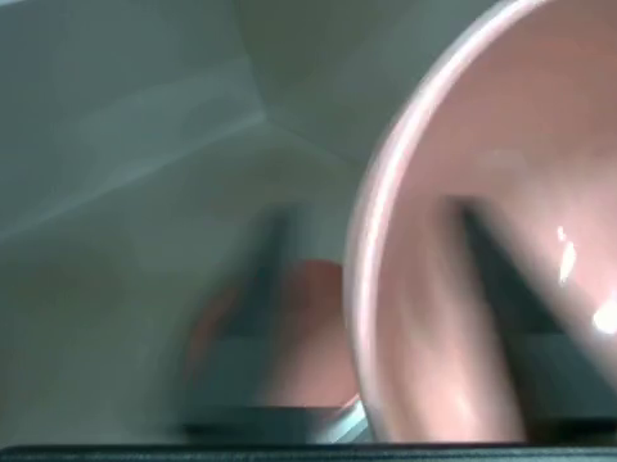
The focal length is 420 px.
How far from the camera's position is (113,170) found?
0.59 m

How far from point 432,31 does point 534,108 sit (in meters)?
0.23

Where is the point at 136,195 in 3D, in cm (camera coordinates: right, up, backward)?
(-21.7, 4.5, -55.6)

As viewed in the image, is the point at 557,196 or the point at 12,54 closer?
the point at 557,196

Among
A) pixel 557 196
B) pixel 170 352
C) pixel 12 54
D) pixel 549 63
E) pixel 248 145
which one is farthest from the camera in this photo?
pixel 248 145

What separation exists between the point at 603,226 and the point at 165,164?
0.55 metres

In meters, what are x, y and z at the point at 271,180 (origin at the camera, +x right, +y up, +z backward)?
(-0.046, 0.065, -0.551)

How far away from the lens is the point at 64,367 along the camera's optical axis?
0.37 metres

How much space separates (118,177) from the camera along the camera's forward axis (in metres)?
0.59

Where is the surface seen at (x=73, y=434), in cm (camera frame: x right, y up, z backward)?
(-17.7, -15.5, -33.0)

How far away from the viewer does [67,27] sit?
47.7 cm

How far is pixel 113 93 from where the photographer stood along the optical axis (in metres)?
0.54

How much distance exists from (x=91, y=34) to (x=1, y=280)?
288 millimetres

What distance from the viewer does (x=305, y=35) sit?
1.639 ft

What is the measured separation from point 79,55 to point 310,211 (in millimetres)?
315

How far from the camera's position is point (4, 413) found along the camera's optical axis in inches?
13.64

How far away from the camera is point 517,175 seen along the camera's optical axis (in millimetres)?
161

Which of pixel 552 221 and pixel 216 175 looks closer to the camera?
pixel 552 221

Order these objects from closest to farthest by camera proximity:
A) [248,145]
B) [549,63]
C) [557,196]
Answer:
[549,63], [557,196], [248,145]

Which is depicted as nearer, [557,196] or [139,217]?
[557,196]

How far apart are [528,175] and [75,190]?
572 mm

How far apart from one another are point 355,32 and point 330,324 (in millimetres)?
296

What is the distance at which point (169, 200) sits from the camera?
54.5cm
